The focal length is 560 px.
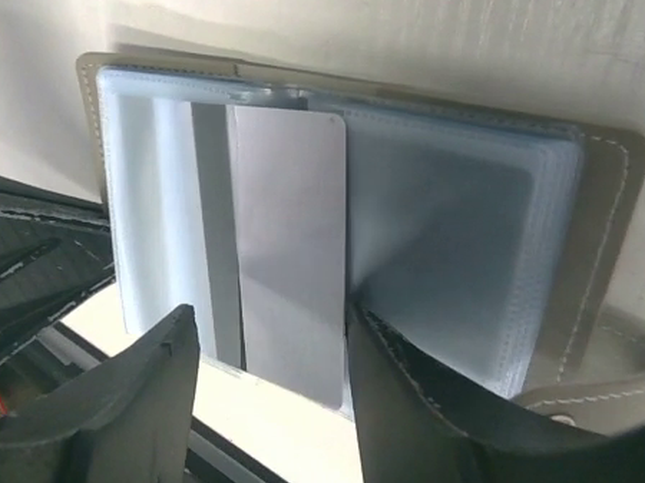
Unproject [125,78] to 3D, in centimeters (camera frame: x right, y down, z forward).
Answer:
(-5.9, -4.9, 16.4)

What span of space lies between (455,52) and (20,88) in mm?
189

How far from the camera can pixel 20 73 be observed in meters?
0.224

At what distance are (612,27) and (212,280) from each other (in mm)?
127

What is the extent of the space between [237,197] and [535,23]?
89mm

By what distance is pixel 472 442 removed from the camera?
63 mm

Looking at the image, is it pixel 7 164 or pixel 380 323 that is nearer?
pixel 380 323

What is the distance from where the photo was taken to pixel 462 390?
3.53 inches

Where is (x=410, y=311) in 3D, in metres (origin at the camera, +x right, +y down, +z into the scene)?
(0.023, 0.019, 0.150)

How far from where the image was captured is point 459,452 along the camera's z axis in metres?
0.061

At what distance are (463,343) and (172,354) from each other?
0.075m

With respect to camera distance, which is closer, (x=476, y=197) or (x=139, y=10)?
(x=476, y=197)

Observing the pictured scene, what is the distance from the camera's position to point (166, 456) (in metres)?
0.103

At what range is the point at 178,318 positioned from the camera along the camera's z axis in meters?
0.127

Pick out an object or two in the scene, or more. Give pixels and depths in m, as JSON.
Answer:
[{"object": "credit card", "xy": [290, 242], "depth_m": 0.160}, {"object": "grey wallet", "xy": [592, 230], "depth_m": 0.122}]

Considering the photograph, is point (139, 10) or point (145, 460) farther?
point (139, 10)

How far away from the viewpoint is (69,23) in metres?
0.195

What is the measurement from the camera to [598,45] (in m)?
0.110
